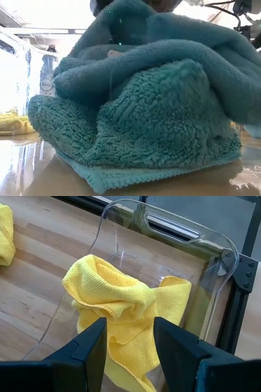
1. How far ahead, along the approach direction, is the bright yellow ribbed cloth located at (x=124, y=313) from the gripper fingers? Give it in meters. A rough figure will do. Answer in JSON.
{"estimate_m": 0.10}
